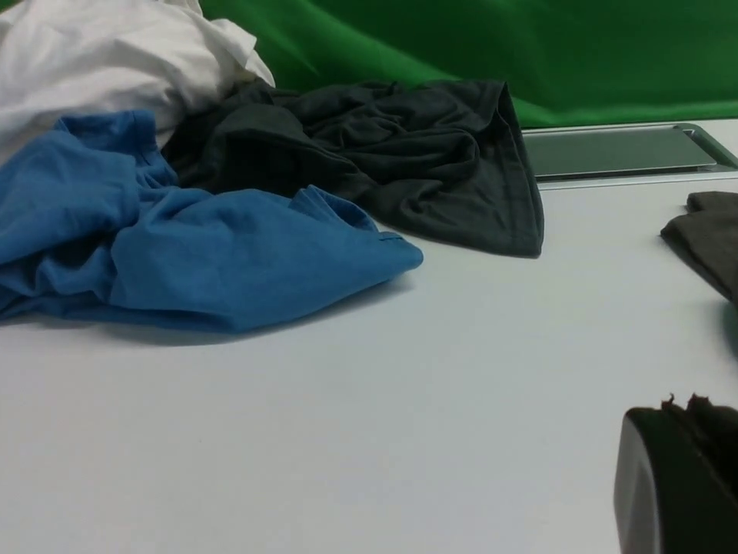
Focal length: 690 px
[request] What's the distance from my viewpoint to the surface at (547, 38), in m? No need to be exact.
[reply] 0.62 m
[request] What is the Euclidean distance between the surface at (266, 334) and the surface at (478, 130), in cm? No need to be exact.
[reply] 25 cm
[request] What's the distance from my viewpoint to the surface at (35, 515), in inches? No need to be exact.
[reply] 12 in
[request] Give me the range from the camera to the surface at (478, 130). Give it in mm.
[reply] 549 mm
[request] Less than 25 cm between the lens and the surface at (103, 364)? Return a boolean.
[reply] false
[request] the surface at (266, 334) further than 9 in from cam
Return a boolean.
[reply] true
